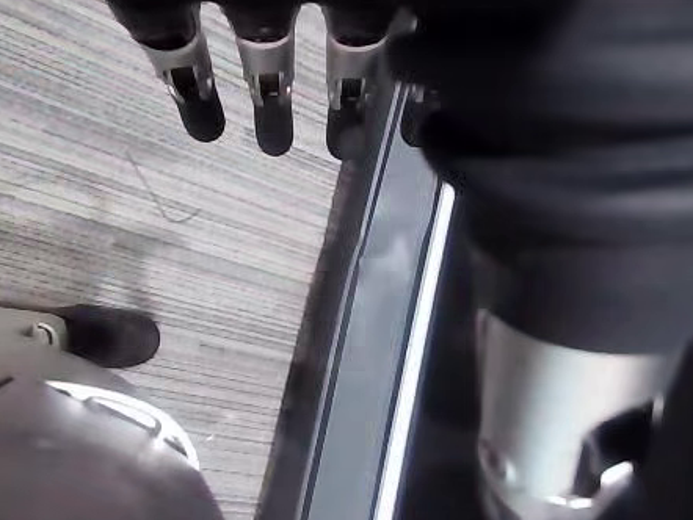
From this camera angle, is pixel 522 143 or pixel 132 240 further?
pixel 132 240

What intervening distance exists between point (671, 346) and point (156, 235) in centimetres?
55.0

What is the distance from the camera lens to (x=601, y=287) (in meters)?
0.07

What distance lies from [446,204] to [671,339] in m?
0.50

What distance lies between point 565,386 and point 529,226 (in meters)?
0.03

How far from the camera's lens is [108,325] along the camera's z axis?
1.697ft

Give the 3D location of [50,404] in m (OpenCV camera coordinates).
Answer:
(-0.103, 0.051, 0.163)

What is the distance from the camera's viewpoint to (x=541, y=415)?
0.09 metres

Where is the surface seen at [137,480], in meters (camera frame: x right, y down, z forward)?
(-0.060, 0.064, 0.136)

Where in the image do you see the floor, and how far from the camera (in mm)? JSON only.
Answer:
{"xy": [50, 184], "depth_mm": 507}

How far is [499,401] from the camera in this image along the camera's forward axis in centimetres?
9.0

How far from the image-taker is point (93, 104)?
1.749 feet

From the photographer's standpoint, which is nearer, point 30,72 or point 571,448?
point 571,448

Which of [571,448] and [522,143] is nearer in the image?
[522,143]

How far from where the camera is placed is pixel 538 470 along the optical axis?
9.2 cm

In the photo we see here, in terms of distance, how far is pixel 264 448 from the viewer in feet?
1.93

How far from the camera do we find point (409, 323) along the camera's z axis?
1.763 feet

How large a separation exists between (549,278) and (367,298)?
18.04 inches
